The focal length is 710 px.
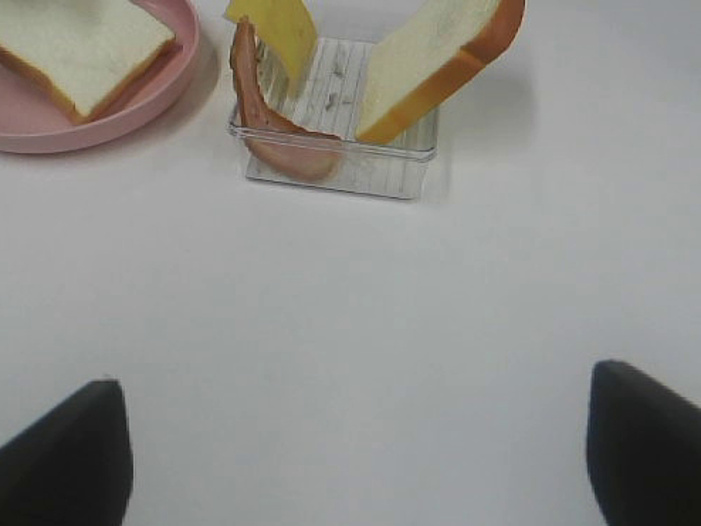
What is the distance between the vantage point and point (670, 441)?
9.5 cm

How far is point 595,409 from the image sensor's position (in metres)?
0.12

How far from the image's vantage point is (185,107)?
52.0cm

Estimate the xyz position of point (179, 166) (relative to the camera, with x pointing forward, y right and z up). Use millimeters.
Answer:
(483, -117, 66)

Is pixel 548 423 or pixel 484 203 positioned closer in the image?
pixel 548 423

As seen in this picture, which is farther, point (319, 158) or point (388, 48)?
point (388, 48)

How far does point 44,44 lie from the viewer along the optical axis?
0.48 metres

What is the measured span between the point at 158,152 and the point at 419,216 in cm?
18.6

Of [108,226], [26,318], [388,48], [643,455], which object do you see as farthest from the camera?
[388,48]

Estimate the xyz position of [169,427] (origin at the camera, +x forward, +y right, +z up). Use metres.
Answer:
(0.369, -0.093, -0.084)

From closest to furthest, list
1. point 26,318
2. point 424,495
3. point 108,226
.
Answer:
point 424,495
point 26,318
point 108,226

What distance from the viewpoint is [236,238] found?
447 mm

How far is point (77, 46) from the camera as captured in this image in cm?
49.8

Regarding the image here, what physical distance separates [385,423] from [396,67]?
24.7cm

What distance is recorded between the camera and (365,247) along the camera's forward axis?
44.7 cm

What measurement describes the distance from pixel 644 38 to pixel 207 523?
0.51m

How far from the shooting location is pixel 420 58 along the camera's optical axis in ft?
1.52

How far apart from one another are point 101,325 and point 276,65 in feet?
0.75

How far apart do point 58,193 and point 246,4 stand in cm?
18.1

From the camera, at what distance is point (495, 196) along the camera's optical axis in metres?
0.48

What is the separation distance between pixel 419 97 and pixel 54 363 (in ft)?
0.88

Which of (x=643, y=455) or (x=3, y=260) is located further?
(x=3, y=260)

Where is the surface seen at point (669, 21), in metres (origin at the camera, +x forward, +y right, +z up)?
(0.613, 0.276, 0.209)
